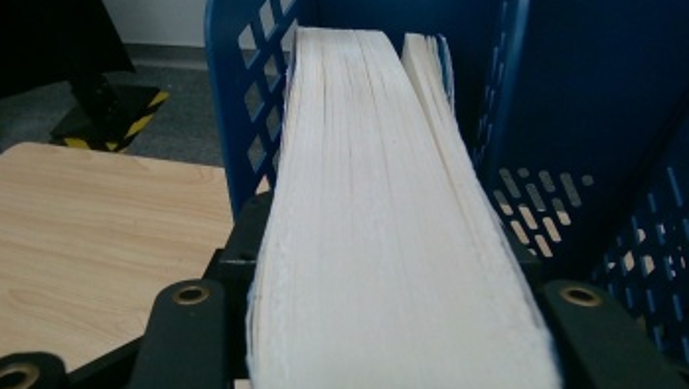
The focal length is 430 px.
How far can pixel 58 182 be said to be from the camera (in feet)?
1.54

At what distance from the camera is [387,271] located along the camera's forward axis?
7.3 centimetres

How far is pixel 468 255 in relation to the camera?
0.08 m

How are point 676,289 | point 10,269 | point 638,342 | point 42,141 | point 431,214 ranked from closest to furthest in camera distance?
point 638,342 < point 431,214 < point 676,289 < point 10,269 < point 42,141

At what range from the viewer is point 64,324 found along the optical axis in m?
0.36

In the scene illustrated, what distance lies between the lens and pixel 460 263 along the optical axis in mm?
75

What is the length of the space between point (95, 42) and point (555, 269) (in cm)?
153.0

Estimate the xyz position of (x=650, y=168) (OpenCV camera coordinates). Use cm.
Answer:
(14.6, -1.2, 21.2)

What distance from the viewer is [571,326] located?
0.209 ft

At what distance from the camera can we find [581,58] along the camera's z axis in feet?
0.62

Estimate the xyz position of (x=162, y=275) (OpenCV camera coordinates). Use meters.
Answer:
(-0.165, 0.074, 0.380)

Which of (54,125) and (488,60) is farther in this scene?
(54,125)

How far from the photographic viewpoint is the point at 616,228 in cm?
24.0

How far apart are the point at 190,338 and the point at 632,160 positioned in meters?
0.23

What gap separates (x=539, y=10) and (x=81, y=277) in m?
0.41

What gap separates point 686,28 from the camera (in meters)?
0.17

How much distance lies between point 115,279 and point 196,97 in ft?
4.19

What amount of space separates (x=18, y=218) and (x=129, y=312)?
19.9 cm

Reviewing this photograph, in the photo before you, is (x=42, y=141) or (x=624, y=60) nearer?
(x=624, y=60)

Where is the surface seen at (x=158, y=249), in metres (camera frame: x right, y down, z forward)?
(-0.177, 0.053, 0.398)

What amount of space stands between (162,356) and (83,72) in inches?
63.28

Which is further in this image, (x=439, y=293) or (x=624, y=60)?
(x=624, y=60)

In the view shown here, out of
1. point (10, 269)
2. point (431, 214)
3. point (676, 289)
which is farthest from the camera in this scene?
point (10, 269)
